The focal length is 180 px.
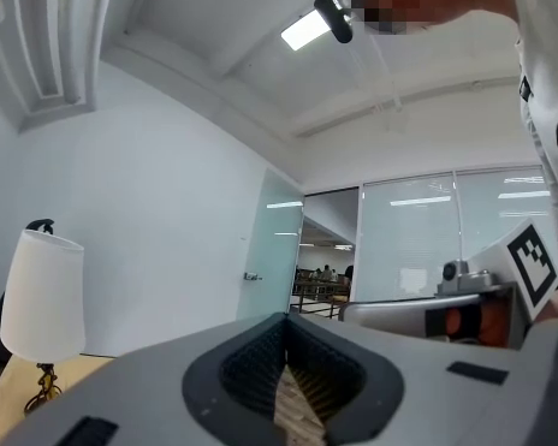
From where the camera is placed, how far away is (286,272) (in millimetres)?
2411

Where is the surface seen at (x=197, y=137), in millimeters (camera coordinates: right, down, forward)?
(-804, -852, 1626)

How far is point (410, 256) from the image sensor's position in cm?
161.4

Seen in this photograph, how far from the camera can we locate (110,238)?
1.06 metres

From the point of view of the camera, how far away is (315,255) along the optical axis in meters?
3.96

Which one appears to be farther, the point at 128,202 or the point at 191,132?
the point at 191,132

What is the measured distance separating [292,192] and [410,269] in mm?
1780

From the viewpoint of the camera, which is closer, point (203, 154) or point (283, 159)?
point (203, 154)

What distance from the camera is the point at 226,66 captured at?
1745mm

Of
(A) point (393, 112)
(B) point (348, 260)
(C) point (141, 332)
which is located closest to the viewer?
(C) point (141, 332)

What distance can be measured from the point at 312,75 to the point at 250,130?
108.9 cm

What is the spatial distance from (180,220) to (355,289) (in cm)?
193.2

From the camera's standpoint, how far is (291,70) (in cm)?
190.7

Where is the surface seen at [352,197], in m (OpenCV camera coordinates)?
(1.120, -0.386, 2.631)

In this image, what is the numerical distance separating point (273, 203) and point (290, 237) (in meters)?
0.54

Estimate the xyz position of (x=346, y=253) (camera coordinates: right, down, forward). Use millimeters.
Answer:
(1419, 627, 3633)

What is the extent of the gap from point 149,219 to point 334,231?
292.3 cm

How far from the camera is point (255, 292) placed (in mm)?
2021

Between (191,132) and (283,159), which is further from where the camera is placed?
(283,159)

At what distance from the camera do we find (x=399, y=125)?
197.5cm

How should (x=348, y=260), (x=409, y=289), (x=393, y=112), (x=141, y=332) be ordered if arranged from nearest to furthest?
(x=141, y=332)
(x=409, y=289)
(x=393, y=112)
(x=348, y=260)

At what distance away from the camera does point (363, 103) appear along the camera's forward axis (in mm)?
2070

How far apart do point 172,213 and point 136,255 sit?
457 millimetres
